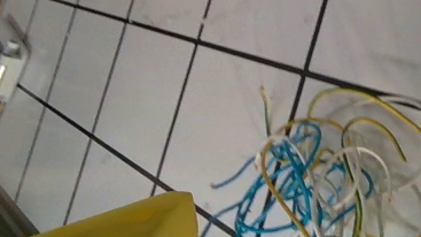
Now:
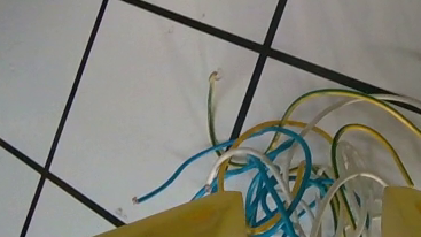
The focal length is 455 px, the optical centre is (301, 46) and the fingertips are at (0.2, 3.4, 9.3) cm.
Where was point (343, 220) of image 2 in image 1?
[348, 186]
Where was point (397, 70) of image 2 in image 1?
[397, 77]
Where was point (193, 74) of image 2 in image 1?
[256, 96]
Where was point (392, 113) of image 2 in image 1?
[393, 111]
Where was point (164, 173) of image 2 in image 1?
[234, 170]
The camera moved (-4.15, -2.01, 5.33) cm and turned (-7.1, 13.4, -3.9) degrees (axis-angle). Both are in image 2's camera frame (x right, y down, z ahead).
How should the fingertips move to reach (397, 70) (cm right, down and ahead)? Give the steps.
Same point in image 1: (397, 77)
Lens distortion: small
Without the rotation = (397, 77) rotated by (7.1, -13.4, 3.9) degrees = (289, 23)
Shift in x = 289 - 397 = -108 px
Pixels from centre = 289 - 301 = -12 px
Depth = (focal length * move right - pixels from centre * move ahead) / shift = (455 * (-4.15) - (-12) * 5.33) / (-108) = (-1888.25 - (-63.96)) / (-108) = -1824.29 / (-108) = 16.9 cm
Right of the camera = (x - centre x) * depth / focal length = (397 - 301) * 16.9 / 455 = 3.6 cm
Down from the camera = (y - centre y) * depth / focal length = (70 - 46) * 16.9 / 455 = 0.9 cm
Offset = (right, down, depth) - fingertips = (3.6, 0.9, 16.9) - (0.2, 3.4, 9.3) = (3.4, -2.5, 7.6) cm
Would closing now pinch that exact spot? no
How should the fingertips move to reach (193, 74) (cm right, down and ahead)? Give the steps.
Same point in image 1: (256, 96)
Lens distortion: small
Without the rotation = (256, 96) rotated by (7.1, -13.4, 3.9) degrees = (143, 33)
Shift in x = 143 - 193 = -50 px
Pixels from centre = 143 - 301 = -158 px
Depth = (focal length * move right - pixels from centre * move ahead) / shift = (455 * (-4.15) - (-158) * 5.33) / (-50) = (-1888.25 - (-842.14)) / (-50) = -1046.11 / (-50) = 20.9 cm
Right of the camera = (x - centre x) * depth / focal length = (193 - 301) * 20.9 / 455 = -5.0 cm
Down from the camera = (y - centre y) * depth / focal length = (74 - 46) * 20.9 / 455 = 1.3 cm
Offset = (right, down, depth) - fingertips = (-5.0, 1.3, 20.9) - (0.2, 3.4, 9.3) = (-5.2, -2.1, 11.6) cm
Would closing now pinch that exact spot? no
